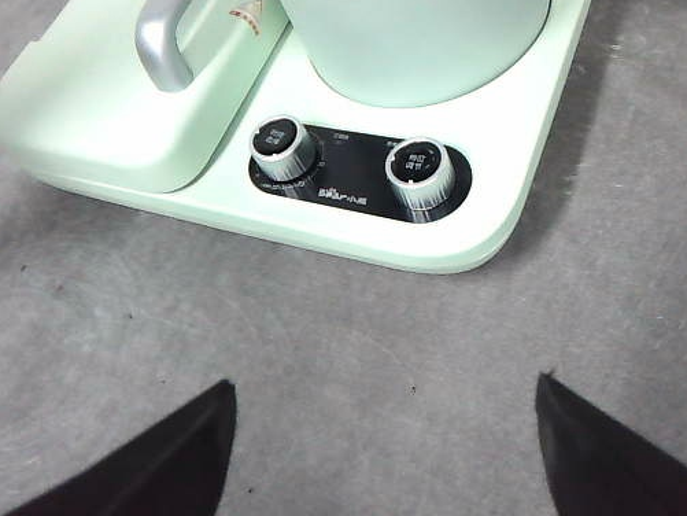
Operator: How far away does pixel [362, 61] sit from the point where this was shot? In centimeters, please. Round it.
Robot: approximately 33 cm
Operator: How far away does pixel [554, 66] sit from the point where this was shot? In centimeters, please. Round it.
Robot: approximately 34 cm
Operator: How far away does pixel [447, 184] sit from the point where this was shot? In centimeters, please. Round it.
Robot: approximately 31 cm
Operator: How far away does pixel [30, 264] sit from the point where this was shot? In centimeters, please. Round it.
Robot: approximately 47 cm
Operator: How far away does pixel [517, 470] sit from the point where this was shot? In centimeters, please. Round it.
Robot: approximately 30 cm
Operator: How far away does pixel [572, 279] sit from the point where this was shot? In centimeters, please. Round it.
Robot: approximately 33 cm
